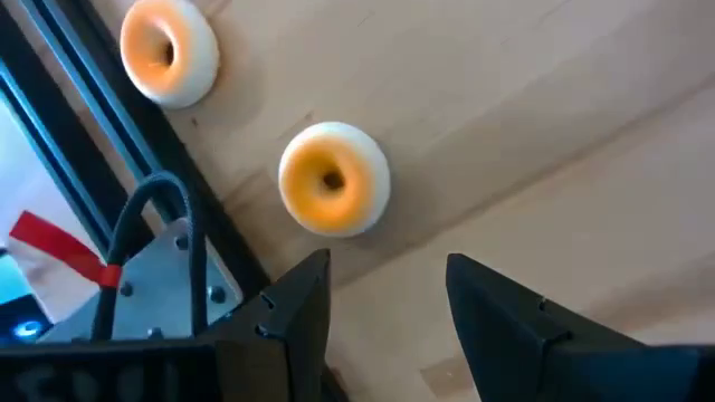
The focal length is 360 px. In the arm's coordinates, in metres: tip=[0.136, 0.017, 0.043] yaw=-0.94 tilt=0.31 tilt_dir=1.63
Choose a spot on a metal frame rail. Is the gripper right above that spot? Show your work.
Metal frame rail: pixel (106, 106)
Spot straight below the gripper: (416, 225)
Offset right in the image ≈ -0.162 m
Offset up in the image ≈ 0.055 m
Image right, in the arm's axes = (cos(yaw), sin(yaw)) = (cos(-0.94), sin(-0.94)) = (0.590, -0.808)
Image up, in the arm's axes = (-sin(yaw), cos(yaw)) = (0.808, 0.590)
Move = offset right * image right + offset up * image up = -0.162 * (0.590, -0.808) + 0.055 * (0.808, 0.590) = (-0.051, 0.163) m
Goal = tip + move = (0.136, 0.017) + (-0.051, 0.163) = (0.085, 0.180) m
Distance to move = sqrt((-0.051)^2 + 0.163^2) = 0.171 m
Lined up (within 0.02 m)? 0.171 >= 0.02, so no
